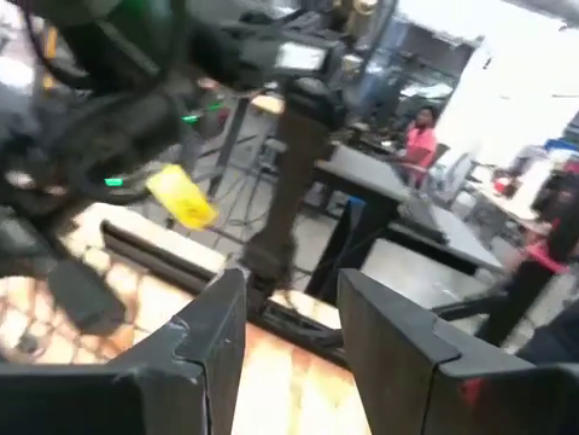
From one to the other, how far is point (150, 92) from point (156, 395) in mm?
181

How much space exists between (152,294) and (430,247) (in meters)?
0.78

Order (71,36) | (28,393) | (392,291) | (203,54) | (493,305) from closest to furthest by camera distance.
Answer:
(28,393)
(392,291)
(71,36)
(203,54)
(493,305)

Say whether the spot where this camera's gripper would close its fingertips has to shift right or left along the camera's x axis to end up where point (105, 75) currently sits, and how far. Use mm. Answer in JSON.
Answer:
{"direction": "left", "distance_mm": 91}

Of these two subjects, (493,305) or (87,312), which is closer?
(87,312)

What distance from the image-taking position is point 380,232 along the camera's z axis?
1.15 m

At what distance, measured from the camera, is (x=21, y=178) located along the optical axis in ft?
0.57

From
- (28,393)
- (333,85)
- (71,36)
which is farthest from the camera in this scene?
(333,85)

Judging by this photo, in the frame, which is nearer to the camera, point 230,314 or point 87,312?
point 230,314

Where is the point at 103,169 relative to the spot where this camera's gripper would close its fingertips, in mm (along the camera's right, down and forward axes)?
(-97, -44, 82)

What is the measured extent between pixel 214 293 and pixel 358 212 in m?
1.08

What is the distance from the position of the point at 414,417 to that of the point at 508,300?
2.106 ft

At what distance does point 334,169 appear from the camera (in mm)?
1121

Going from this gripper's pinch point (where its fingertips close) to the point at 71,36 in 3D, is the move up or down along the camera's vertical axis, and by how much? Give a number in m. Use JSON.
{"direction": "up", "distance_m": 0.100}

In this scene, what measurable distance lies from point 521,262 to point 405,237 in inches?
20.66

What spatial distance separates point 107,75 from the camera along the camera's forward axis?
7.19 inches

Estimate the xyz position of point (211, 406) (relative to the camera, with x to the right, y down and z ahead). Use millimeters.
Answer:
(-13, 31, 63)

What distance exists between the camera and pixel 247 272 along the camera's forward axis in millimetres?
674

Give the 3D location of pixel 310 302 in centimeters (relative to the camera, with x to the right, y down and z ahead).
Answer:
(4.4, 18.3, 84.4)

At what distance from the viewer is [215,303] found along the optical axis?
0.08 meters

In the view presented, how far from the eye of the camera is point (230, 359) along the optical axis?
0.08m

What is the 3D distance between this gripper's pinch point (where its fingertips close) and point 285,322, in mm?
627

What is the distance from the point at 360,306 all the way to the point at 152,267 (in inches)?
27.34

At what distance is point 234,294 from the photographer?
8.6 centimetres

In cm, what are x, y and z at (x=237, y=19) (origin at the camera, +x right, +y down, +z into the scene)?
(-3.3, -12.4, 24.5)

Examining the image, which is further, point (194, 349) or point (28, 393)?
point (194, 349)

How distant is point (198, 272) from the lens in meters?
0.76
